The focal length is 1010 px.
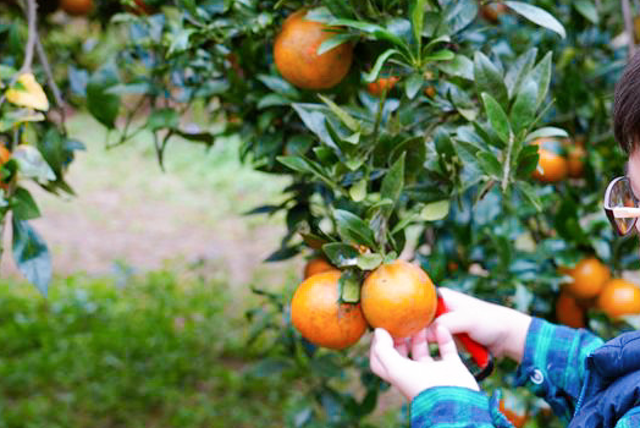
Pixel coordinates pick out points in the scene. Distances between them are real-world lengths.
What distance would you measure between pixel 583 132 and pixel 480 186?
60 centimetres

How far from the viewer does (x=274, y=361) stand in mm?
1815

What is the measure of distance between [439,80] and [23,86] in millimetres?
554

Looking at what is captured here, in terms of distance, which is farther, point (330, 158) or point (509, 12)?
point (509, 12)

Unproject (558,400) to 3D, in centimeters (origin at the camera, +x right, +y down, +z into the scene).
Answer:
(28, 22, 119)

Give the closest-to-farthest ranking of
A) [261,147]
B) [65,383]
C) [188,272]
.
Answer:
[261,147] < [65,383] < [188,272]

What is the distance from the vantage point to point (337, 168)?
1080mm

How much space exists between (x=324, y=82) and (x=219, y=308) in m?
3.47

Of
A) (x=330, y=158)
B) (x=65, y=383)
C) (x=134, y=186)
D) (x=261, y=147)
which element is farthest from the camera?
(x=134, y=186)

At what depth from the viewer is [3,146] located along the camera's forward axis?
4.46ft

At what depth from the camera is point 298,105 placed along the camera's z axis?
1.10 meters

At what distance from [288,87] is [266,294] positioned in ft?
2.28

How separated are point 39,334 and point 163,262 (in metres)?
1.28

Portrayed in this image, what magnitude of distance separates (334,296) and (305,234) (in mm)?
73

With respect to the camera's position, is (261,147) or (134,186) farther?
(134,186)

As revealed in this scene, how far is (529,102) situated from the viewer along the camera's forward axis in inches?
42.2

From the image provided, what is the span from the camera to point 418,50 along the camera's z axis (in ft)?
3.74

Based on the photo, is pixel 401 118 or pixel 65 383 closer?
pixel 401 118

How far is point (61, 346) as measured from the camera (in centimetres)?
418

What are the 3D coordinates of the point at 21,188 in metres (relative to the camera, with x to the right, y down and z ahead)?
(-0.39, -0.03, 1.34)

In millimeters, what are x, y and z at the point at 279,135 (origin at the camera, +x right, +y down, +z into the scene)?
(-56, -108, 1409)

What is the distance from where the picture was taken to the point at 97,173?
308 inches

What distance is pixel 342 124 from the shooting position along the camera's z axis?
1.14 metres
